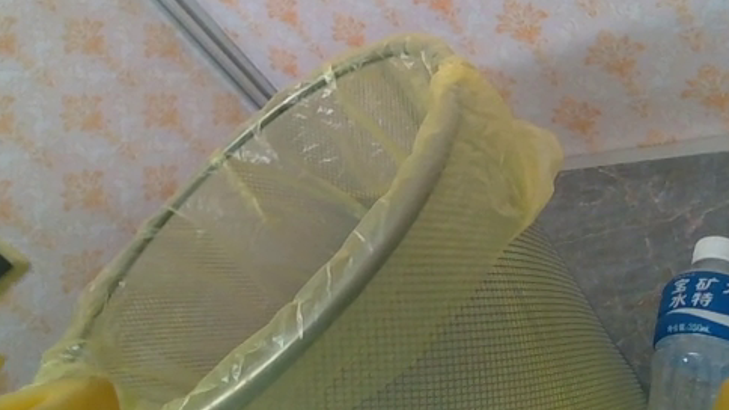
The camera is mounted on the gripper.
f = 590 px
Would cropping away the right half of the photo leave the blue-label bottle near (702, 348) in it?
Answer:
no
Turn this picture through a full turn: is the blue-label bottle near (702, 348) then on the right or left of it?
Answer:
right
